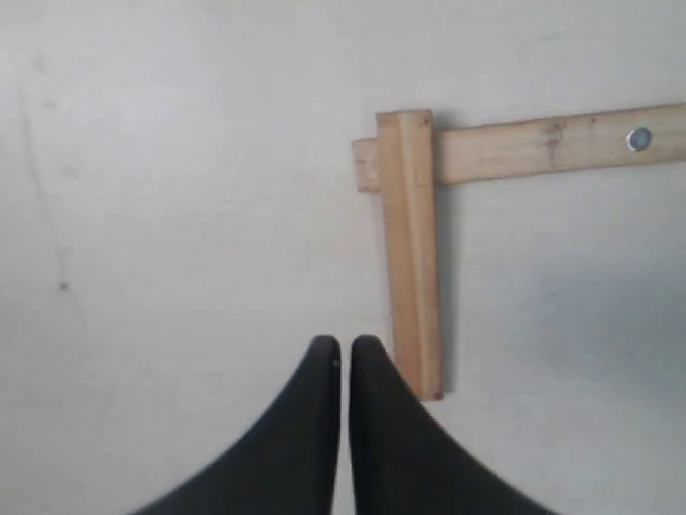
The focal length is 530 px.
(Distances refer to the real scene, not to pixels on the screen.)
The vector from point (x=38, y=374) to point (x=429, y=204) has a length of 18cm.
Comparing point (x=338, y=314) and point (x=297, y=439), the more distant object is point (x=338, y=314).
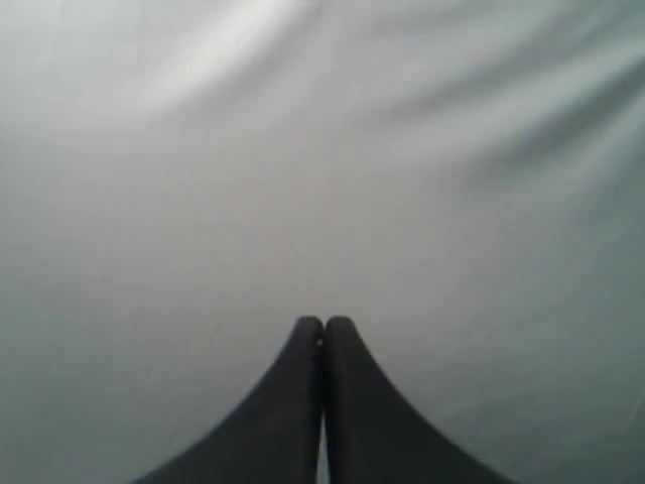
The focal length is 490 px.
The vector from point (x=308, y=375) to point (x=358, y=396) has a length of 1cm.
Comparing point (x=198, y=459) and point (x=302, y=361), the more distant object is point (x=302, y=361).
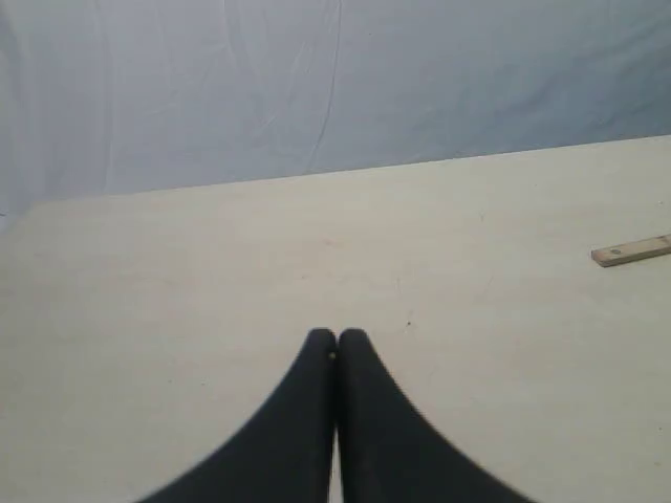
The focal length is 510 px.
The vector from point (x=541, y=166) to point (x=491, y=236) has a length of 18cm.
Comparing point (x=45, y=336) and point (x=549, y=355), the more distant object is point (x=45, y=336).
